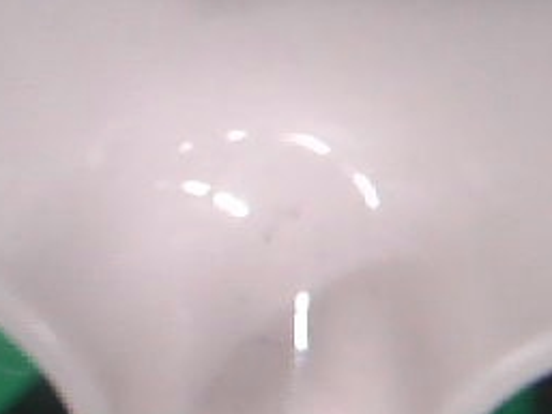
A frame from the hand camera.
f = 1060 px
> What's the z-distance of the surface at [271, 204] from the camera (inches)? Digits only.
4.5
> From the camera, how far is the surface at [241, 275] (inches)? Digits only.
4.4
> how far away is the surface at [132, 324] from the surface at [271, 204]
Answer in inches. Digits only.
0.8
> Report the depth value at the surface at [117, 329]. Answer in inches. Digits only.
4.1
